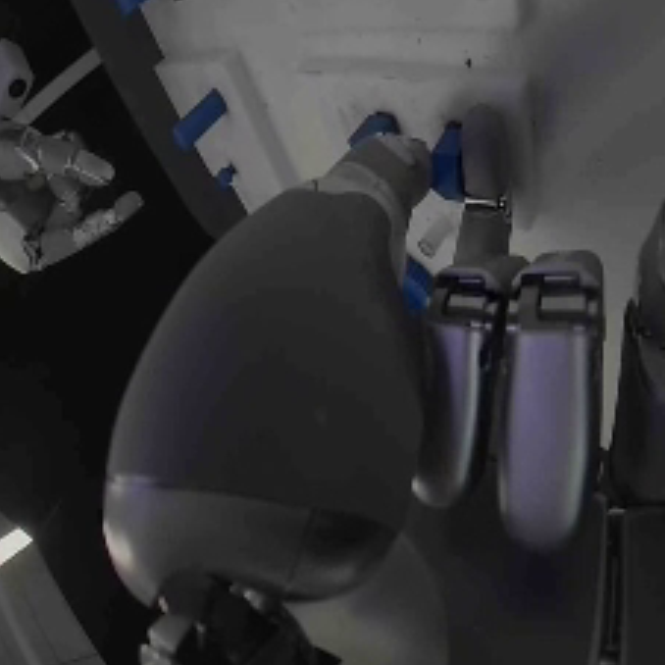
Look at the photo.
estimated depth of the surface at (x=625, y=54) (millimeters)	75
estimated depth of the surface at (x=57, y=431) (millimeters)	1164
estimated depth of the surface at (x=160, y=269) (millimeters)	1327
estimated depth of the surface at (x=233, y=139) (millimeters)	275
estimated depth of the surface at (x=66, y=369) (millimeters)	1190
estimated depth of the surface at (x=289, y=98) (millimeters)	212
